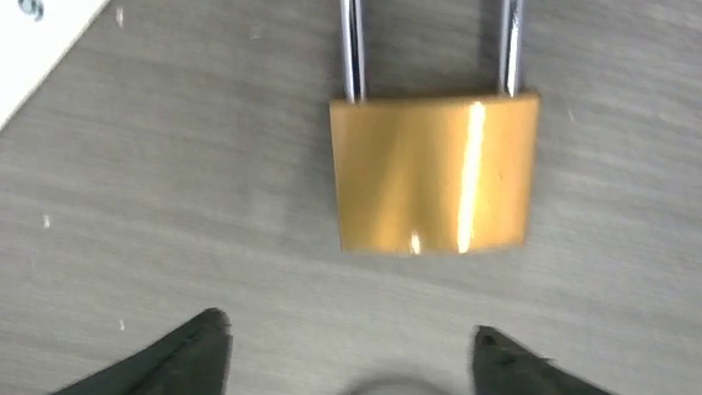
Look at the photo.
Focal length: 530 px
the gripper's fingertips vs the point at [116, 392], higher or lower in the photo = higher
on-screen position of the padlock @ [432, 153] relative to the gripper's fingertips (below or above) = above
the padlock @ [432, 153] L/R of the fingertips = right
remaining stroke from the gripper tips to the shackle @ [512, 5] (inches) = 2.5
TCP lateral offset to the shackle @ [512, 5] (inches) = right by 1.7
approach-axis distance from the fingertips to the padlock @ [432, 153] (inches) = 1.5
